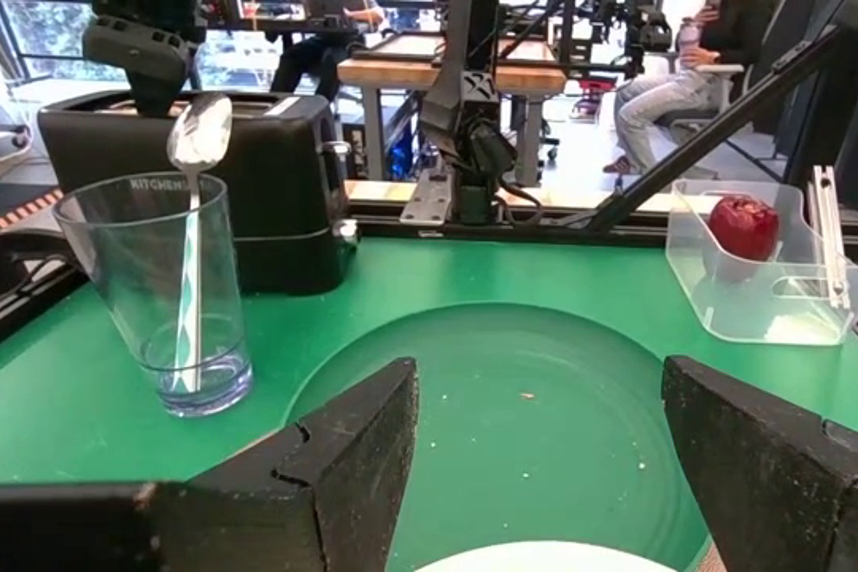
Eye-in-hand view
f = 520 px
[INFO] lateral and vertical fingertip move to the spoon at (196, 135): left 8 inches, up 1 inch
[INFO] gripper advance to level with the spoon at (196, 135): 10 inches
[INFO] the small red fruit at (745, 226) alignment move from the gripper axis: right 9 inches, down 2 inches
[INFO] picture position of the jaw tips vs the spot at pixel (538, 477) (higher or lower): higher
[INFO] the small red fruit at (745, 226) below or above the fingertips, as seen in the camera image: above
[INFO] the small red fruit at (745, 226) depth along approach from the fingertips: 15 inches
